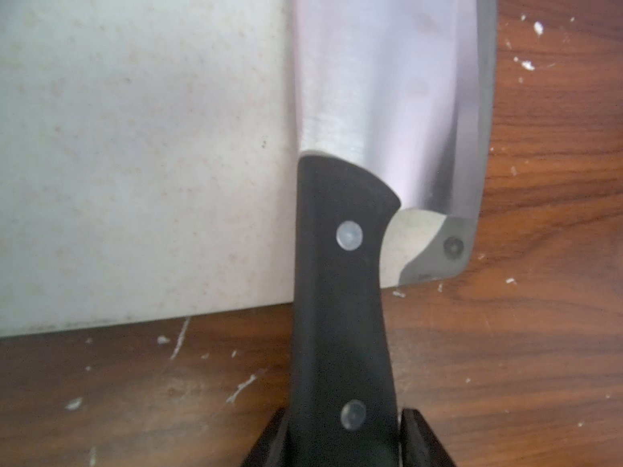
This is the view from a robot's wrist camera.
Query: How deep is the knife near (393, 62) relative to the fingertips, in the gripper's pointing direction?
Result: About 4.9 cm, forward only.
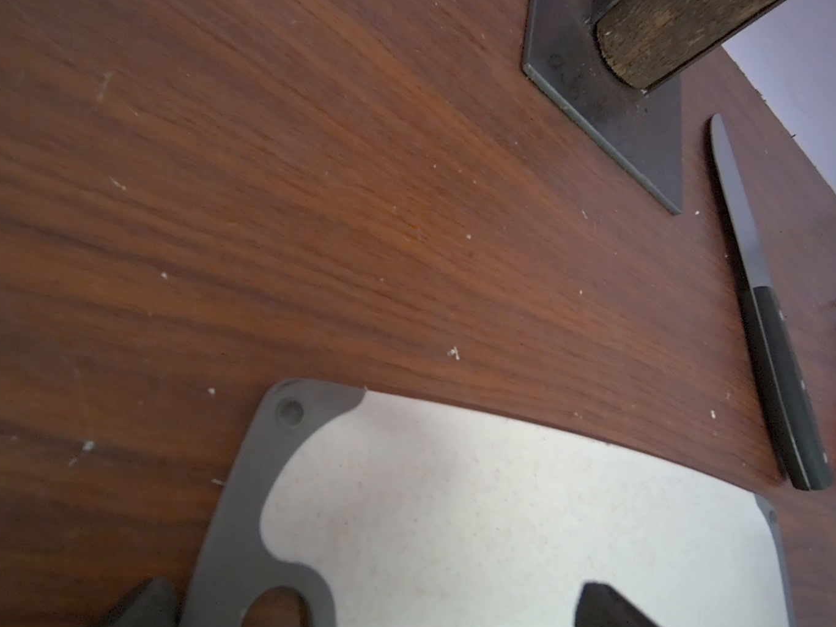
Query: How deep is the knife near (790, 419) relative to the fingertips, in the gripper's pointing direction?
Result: About 15.9 cm, forward only.
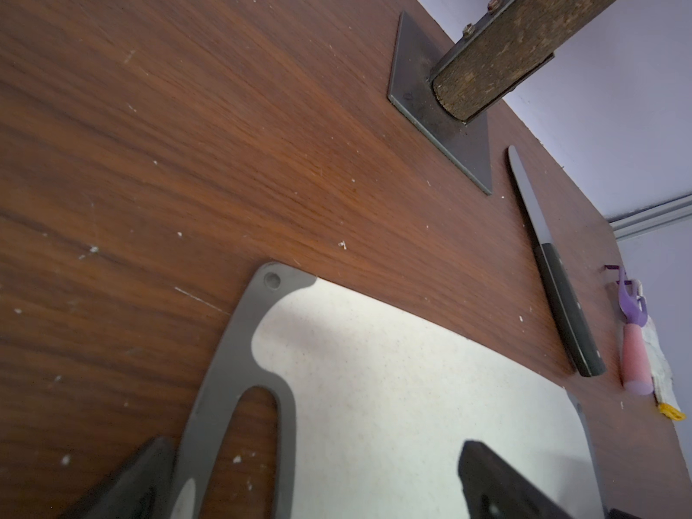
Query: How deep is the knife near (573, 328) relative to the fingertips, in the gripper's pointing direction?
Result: About 17.3 cm, forward only.
